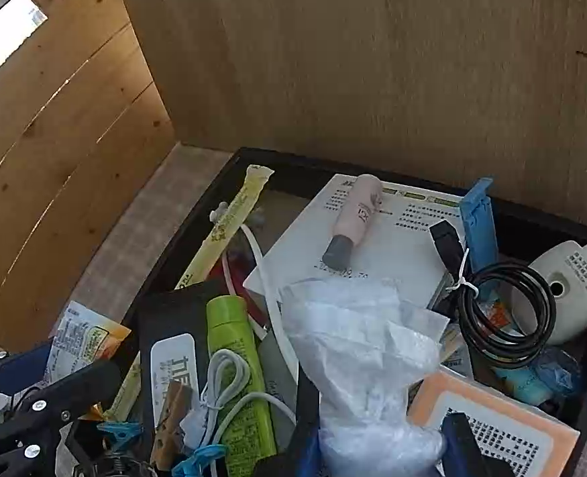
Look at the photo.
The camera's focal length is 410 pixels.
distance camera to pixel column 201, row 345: 26.5 cm.
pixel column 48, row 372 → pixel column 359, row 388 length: 18.0 cm.
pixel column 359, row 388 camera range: 10.3 cm.
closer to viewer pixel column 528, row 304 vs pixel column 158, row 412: Pixel column 528, row 304.
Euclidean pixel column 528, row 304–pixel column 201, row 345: 20.8 cm.
